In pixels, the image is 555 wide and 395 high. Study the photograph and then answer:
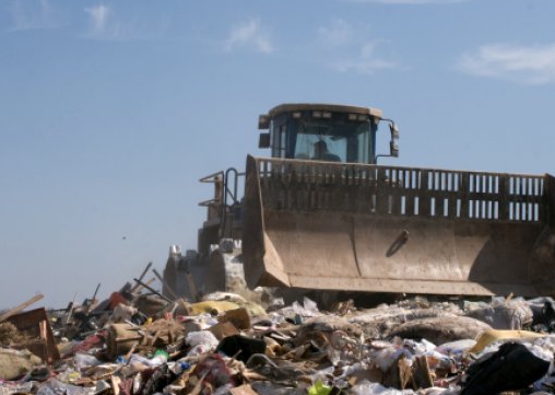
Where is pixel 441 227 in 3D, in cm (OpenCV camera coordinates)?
(174, 31, 1136)

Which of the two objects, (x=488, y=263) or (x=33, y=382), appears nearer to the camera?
(x=33, y=382)

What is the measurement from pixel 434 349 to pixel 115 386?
198 cm

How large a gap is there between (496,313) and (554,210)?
12.0ft

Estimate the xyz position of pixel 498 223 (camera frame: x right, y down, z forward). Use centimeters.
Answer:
(237, 28, 1155)

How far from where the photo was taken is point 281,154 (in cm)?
1275

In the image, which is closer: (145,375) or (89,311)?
(145,375)

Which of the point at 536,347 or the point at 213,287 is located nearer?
the point at 536,347

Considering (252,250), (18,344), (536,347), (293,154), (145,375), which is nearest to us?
(536,347)

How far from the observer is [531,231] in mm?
11613

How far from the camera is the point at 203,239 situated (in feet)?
45.8

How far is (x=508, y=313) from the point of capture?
8.28 metres

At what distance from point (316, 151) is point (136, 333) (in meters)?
5.01

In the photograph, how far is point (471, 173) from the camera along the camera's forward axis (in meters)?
11.7

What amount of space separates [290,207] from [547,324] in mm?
3453

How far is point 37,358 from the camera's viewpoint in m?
8.34

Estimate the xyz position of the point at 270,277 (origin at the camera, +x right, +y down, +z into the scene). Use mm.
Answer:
(-68, 757, 10170)

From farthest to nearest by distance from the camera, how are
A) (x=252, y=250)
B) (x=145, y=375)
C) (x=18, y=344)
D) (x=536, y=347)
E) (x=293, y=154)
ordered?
(x=293, y=154), (x=252, y=250), (x=18, y=344), (x=145, y=375), (x=536, y=347)

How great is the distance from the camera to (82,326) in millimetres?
10827

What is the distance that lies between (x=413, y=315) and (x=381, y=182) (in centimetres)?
328

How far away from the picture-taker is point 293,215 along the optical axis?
10.9 m

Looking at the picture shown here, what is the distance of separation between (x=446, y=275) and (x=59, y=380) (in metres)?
5.03

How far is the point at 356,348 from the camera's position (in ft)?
22.4
